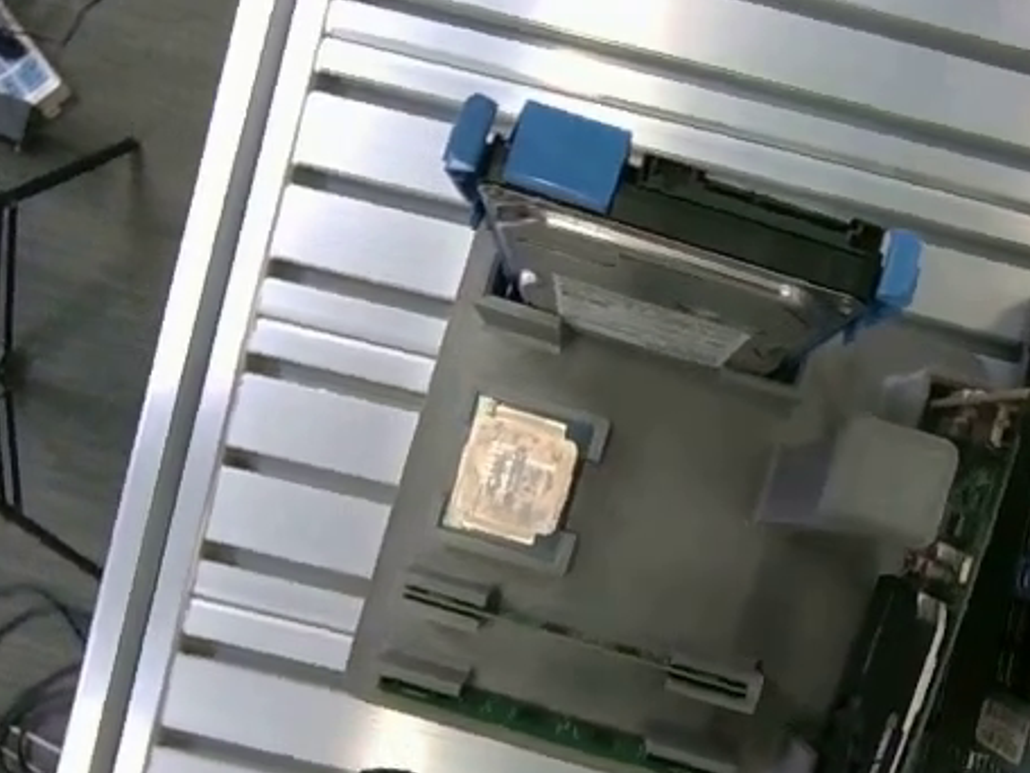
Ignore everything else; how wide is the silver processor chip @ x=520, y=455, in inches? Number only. 1.7
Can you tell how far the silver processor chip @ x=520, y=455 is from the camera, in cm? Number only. 34.6
